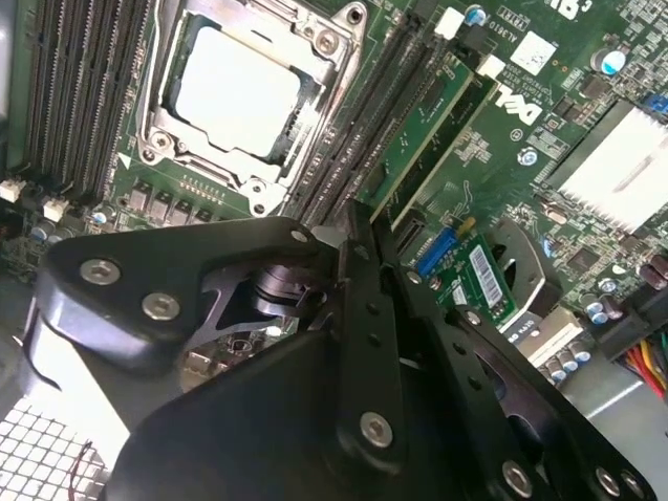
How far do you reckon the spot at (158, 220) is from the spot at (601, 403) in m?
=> 0.256
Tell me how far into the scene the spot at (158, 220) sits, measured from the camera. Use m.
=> 0.209
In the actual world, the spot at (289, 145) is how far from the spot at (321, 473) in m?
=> 0.143
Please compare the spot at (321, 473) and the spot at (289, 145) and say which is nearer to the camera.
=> spot at (321, 473)
